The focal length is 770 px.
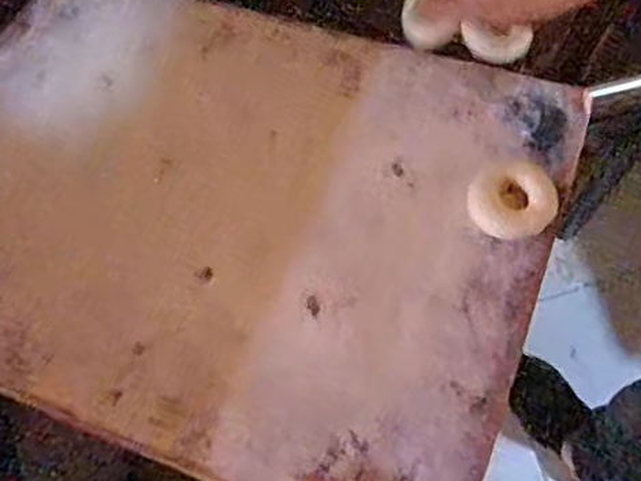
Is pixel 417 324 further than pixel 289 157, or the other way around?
pixel 289 157

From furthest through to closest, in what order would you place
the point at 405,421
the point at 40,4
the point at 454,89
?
the point at 40,4, the point at 454,89, the point at 405,421

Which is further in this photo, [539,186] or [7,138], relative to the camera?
[7,138]

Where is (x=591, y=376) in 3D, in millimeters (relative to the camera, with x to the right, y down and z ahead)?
(531, 262, 1485)

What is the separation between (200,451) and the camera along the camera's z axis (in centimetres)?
58.7

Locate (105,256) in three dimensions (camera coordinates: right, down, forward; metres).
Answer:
(-0.180, 0.011, 0.683)

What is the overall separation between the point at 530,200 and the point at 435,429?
7.85 inches

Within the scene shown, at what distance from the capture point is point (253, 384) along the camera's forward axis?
0.610 metres

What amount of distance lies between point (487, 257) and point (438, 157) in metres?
0.099

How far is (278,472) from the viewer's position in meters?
0.577

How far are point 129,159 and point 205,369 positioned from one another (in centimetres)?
22.2

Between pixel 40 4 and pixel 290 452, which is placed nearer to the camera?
pixel 290 452

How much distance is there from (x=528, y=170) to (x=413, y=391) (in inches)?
8.14

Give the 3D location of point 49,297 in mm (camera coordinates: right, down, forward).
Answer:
(-220, 43, 668)

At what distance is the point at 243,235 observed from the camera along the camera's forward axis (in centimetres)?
67.2

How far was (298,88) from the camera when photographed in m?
0.725

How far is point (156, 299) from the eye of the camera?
65.9 cm

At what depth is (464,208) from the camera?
0.635 metres

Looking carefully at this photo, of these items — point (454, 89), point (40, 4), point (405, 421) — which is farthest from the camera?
point (40, 4)

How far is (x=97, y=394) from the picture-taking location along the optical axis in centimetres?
62.1

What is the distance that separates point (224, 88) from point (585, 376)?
1046 millimetres

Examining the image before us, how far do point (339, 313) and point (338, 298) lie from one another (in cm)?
1.2

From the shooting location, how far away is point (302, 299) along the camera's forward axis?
2.083 ft
